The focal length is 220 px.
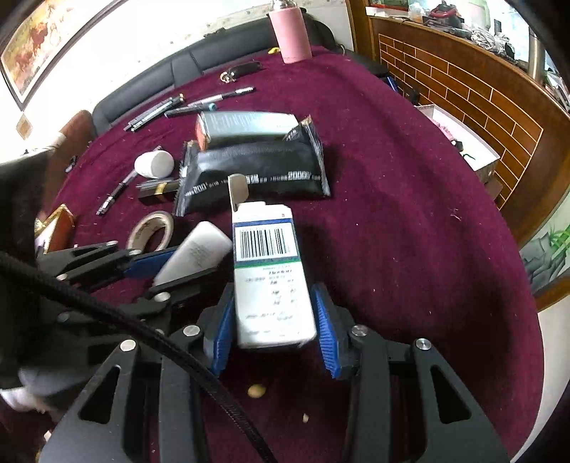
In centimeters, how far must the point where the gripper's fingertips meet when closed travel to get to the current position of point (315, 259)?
3.8

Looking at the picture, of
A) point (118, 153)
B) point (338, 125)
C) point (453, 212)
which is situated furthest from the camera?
point (118, 153)

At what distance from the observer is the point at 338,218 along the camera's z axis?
0.158 meters

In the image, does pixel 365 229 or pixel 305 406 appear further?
pixel 365 229

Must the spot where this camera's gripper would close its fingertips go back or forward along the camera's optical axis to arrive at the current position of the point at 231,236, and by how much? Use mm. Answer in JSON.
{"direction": "forward", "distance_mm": 45}

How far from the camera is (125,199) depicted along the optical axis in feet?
0.854

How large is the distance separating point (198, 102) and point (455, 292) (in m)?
0.480

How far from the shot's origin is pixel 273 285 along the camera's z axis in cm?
10.7

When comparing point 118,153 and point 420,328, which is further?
point 118,153

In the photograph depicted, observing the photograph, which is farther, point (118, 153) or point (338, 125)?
point (118, 153)

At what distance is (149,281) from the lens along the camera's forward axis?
0.173 metres

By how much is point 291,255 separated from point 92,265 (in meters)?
0.135

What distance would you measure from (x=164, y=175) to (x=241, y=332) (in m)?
0.224

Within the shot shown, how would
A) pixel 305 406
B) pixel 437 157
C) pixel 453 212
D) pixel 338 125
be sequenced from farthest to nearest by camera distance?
pixel 338 125, pixel 437 157, pixel 453 212, pixel 305 406

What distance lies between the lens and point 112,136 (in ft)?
1.579

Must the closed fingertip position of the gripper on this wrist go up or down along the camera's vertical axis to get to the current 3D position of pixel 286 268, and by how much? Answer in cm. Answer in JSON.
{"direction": "up", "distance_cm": 1.9}

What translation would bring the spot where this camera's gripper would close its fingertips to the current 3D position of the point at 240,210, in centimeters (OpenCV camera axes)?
(-2.2, -5.1, 0.3)

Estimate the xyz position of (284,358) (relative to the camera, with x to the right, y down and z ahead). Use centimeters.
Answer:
(0.6, 7.4, 11.7)

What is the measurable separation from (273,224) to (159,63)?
164.8cm

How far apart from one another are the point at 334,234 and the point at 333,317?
7.6 cm

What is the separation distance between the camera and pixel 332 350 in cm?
7.4

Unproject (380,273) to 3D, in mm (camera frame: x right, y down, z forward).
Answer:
(69, 25, 129)

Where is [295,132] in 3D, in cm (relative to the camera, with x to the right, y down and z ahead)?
(1.8, -8.5, 17.0)

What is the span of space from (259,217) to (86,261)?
0.135 m

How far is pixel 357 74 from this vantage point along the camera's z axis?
276mm

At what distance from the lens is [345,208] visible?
0.529 ft

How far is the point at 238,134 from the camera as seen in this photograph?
0.525 feet
